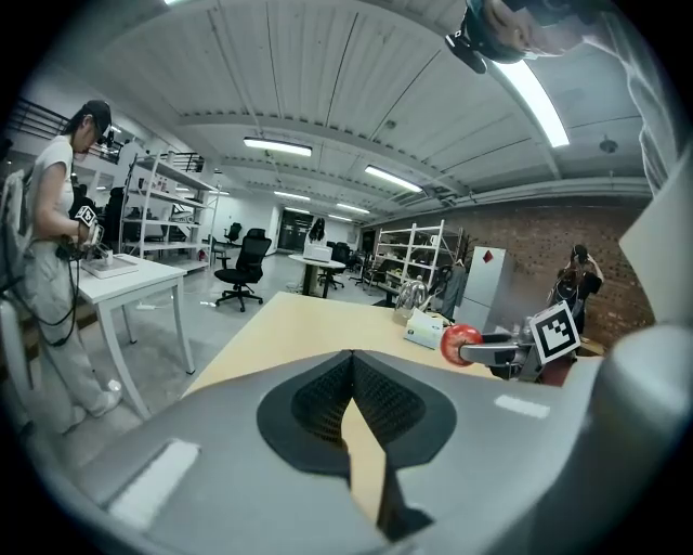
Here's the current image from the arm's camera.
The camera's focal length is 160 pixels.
the surface at x=304, y=317 → the surface at x=237, y=239 length (meters): 5.63
range the surface at x=325, y=206 to the surface at x=399, y=186 (meters): 2.43
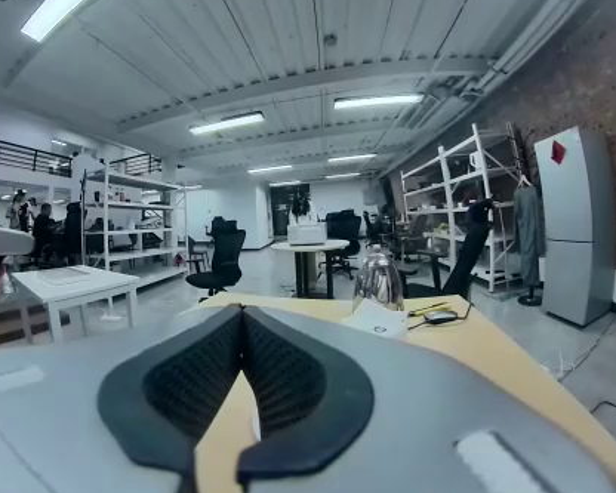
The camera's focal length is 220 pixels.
the surface at x=218, y=15 → the surface at x=279, y=202 length (meters): 4.62
range the surface at x=394, y=120 to the surface at x=237, y=176 (meters): 3.84
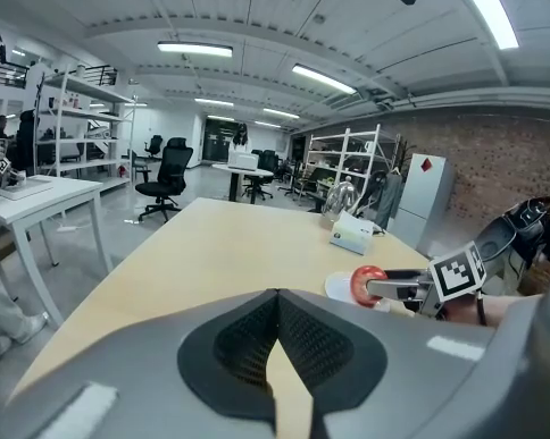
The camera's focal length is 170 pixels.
the surface at x=171, y=149 → the surface at x=217, y=182 length (meters): 2.47
range the surface at x=146, y=170 to the surface at x=185, y=233 (meters): 2.13
